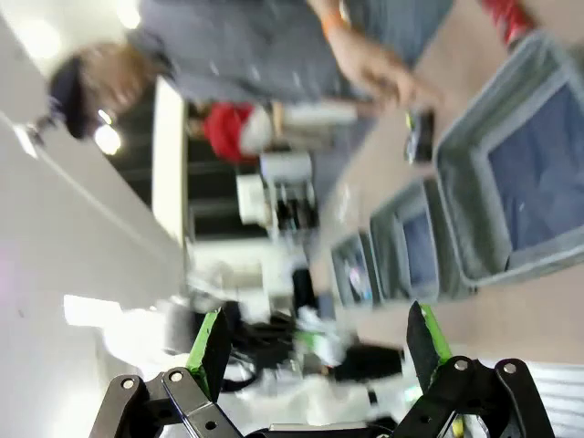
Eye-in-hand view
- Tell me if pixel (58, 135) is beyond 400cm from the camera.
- No
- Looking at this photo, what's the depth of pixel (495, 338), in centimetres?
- Roughly 46.5cm
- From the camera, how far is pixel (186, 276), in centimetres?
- Roughly 563.7cm
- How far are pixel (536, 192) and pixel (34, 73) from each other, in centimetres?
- Roughly 252.6cm
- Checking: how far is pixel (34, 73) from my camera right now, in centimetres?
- Roughly 156.8cm
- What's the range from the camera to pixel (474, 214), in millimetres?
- Roughly 466mm
